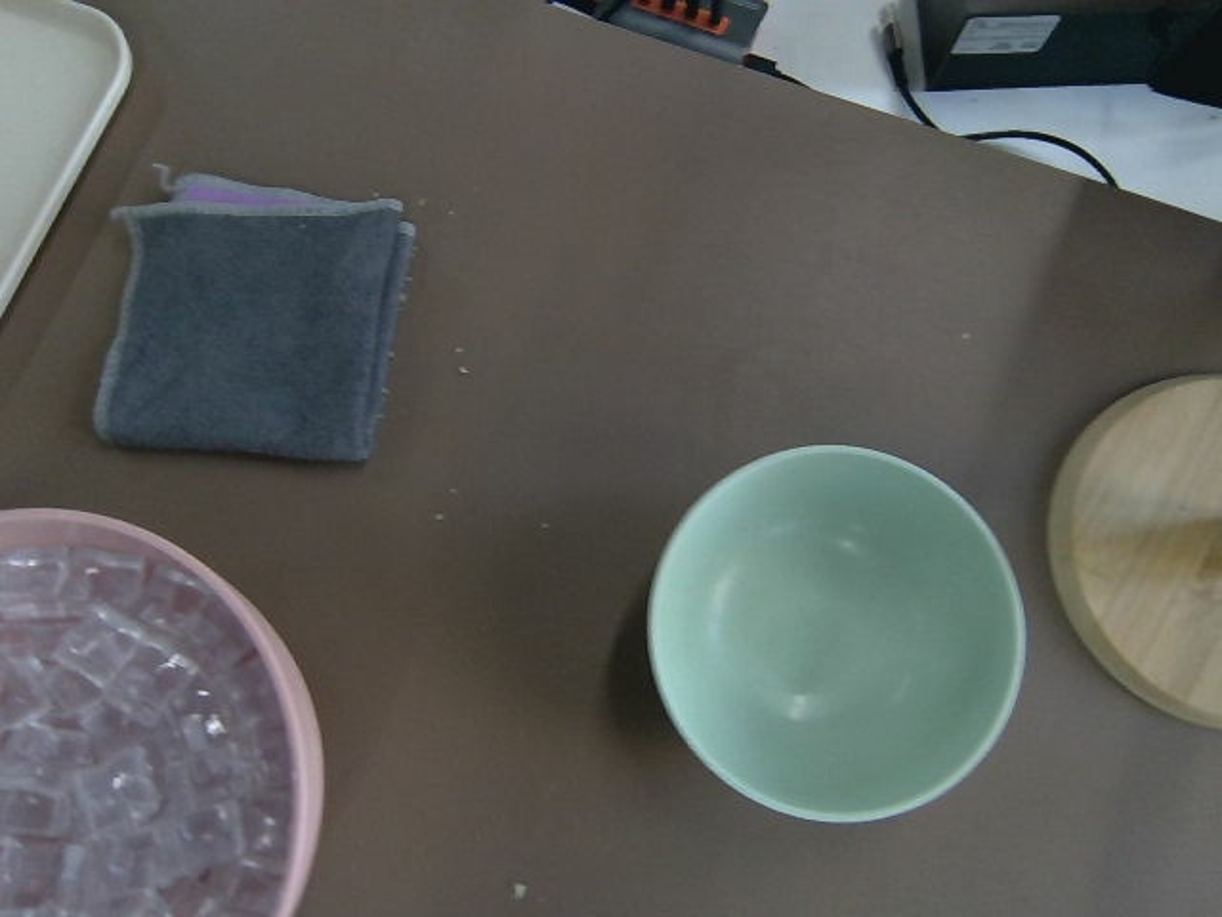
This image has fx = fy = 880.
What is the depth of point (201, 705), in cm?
31.5
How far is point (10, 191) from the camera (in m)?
0.427
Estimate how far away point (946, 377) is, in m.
0.397
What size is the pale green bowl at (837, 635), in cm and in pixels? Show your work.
Actual span ≈ 13.4 cm
Edge pixels: (650, 633), (1024, 633)
Apparent span = 1024 − 650 = 374 px
